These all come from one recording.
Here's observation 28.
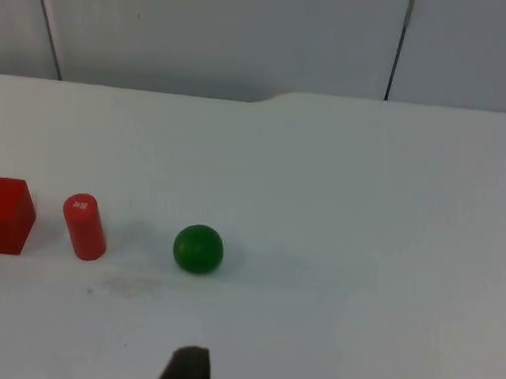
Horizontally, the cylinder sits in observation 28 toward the left.
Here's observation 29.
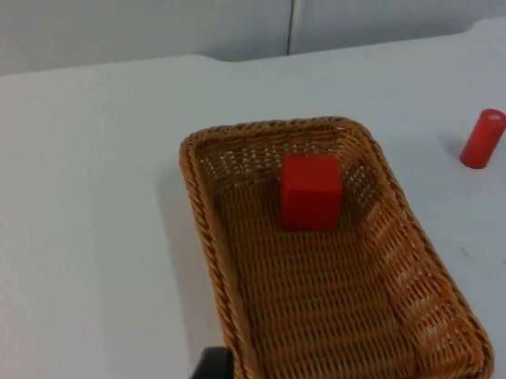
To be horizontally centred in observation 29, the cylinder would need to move left.
